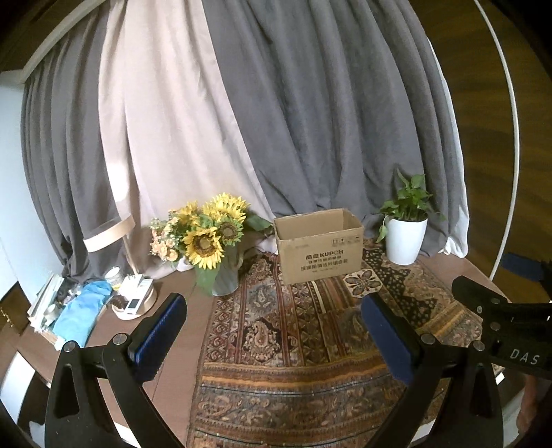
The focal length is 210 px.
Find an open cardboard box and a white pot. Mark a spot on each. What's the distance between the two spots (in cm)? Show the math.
Open cardboard box: pixel (319, 245), depth: about 53.7 cm
White pot: pixel (405, 234), depth: about 51.9 cm
Gap in the image plane: about 26.0 cm
Depth gap = 53.7 - 51.9 = 1.8 cm
Straight-line distance = sqrt(gap in the image plane^2 + depth gap^2) = sqrt(26.0^2 + 1.8^2) = 26.1 cm
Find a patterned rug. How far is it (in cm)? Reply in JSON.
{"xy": [304, 331], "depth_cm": 43.6}
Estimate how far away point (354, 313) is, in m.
0.452
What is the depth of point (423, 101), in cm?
39.4
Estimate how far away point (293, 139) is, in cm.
56.7
